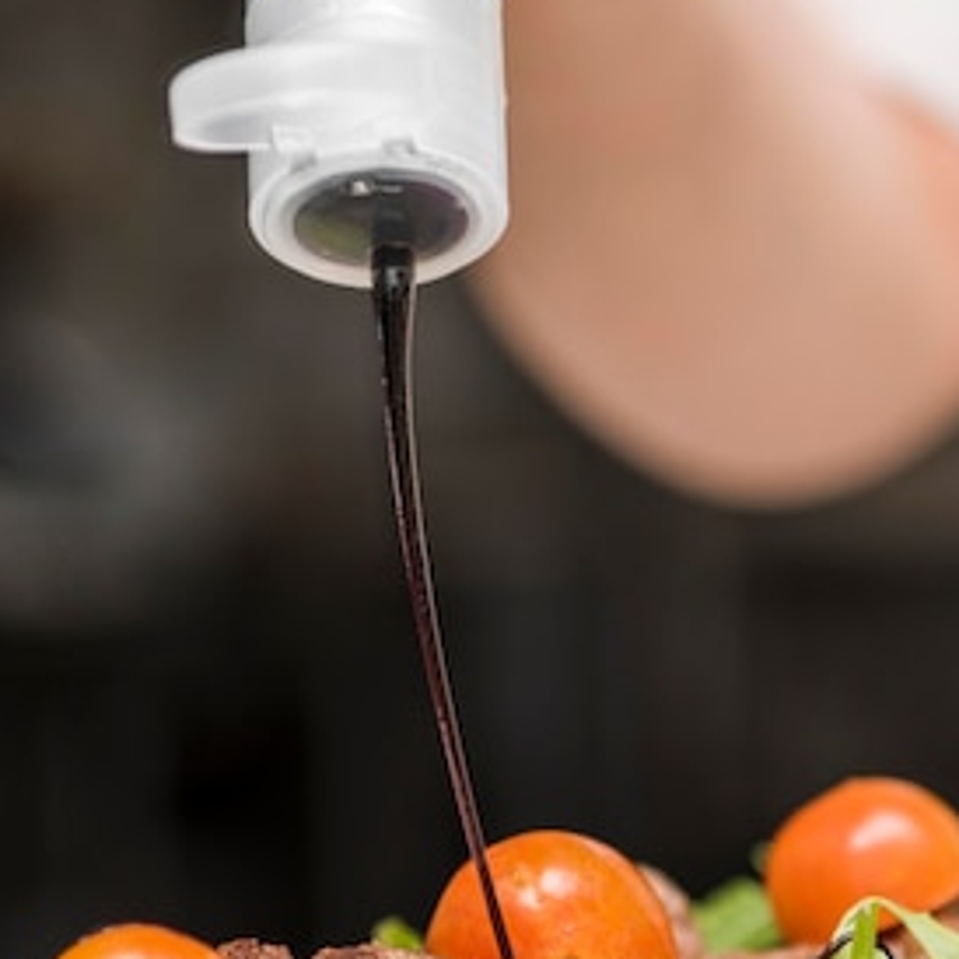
Distance from the cherry tomato near <554, 908> to the white bottle cap near <362, 96>? Use a full sentence.
The Euclidean distance from the white bottle cap near <362, 96> to the cherry tomato near <554, 908> measures 114 mm.
